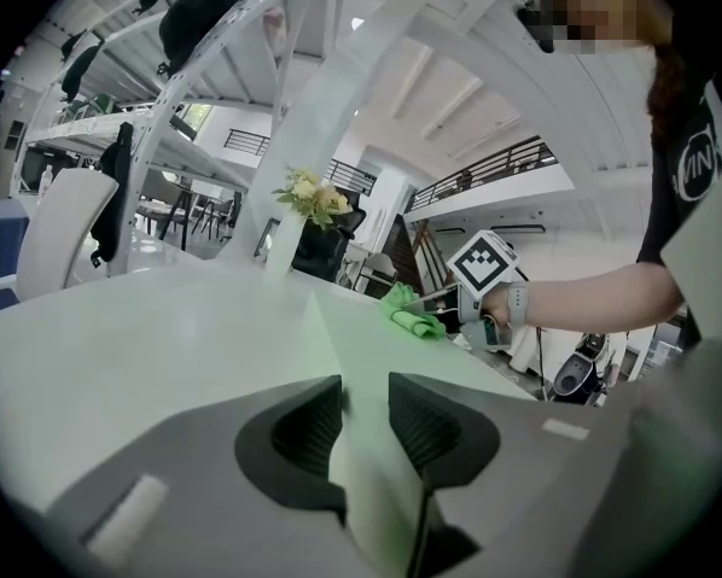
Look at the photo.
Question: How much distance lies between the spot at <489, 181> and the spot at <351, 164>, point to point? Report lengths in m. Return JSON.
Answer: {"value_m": 4.2}

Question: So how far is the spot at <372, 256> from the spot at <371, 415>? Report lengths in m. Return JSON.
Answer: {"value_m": 2.7}

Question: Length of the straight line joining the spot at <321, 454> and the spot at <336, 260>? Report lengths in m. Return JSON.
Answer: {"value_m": 1.3}

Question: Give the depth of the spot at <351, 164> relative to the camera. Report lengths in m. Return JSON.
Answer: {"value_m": 5.3}

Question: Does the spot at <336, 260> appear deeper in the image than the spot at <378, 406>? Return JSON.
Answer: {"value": true}

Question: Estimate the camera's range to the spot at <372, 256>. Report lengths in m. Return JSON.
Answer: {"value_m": 2.7}

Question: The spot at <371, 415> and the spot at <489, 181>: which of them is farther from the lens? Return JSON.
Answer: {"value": "spot at <489, 181>"}

